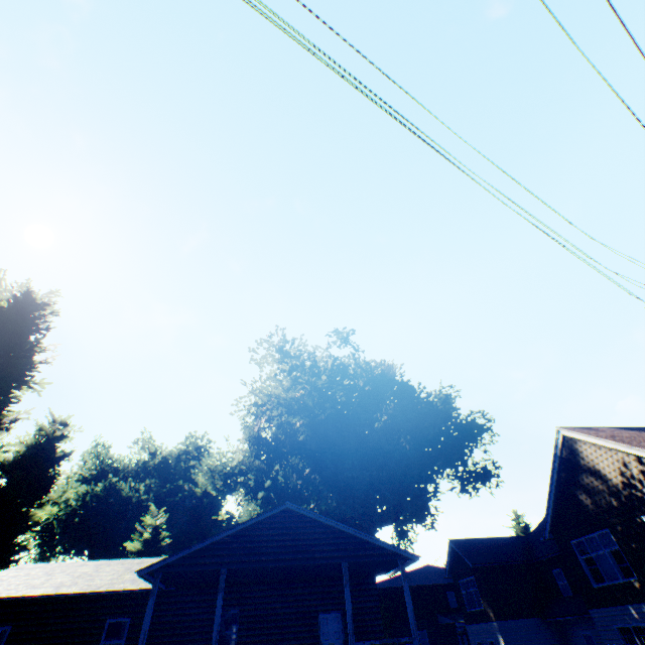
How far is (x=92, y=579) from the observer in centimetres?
1634

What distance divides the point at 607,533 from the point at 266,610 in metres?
20.8

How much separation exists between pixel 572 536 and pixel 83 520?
190 feet

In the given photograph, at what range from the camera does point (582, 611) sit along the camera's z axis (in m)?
21.6

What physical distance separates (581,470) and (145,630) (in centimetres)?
2197

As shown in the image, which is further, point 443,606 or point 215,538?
point 443,606

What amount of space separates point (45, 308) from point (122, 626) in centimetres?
2302

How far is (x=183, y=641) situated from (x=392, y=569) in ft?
33.6

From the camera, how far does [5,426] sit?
11.3 meters

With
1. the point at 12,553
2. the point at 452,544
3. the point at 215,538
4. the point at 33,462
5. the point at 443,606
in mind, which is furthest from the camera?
the point at 443,606

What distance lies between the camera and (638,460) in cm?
1526

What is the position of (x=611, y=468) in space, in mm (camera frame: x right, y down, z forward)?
(14731, 7430, 16453)

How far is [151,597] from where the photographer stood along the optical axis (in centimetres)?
1215

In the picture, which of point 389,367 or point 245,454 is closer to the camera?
point 245,454

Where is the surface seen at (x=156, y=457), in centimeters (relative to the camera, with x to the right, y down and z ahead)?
(-3393, 2753, 6600)

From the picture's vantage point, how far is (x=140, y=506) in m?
51.0

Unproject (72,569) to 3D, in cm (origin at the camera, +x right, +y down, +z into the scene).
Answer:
(-1421, 1404, 1830)

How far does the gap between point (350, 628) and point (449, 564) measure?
23.6m

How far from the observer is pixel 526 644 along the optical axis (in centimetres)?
2339

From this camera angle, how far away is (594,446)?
57.1 ft

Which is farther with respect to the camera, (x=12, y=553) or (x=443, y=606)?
(x=443, y=606)

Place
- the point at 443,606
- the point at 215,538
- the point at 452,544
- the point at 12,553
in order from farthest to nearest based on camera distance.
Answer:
the point at 443,606 > the point at 12,553 > the point at 452,544 > the point at 215,538

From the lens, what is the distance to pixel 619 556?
2050 centimetres
